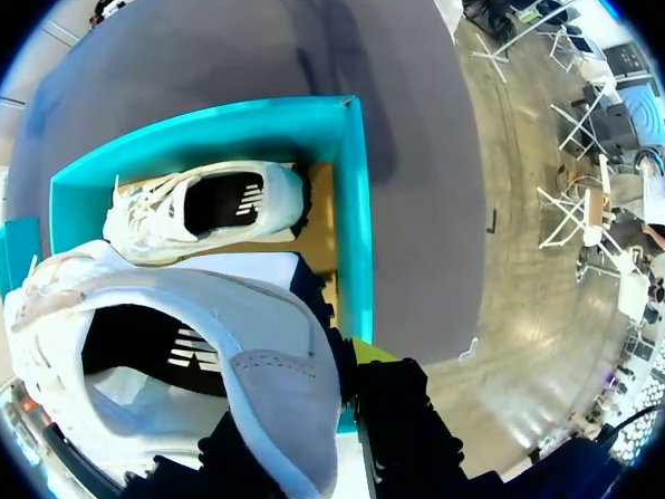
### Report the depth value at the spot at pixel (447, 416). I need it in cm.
137.2

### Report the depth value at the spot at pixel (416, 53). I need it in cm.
26.7

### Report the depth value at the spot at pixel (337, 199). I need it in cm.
26.5

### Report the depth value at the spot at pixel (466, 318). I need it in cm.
33.7

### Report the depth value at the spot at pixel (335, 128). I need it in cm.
18.1

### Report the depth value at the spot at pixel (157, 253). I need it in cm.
18.2

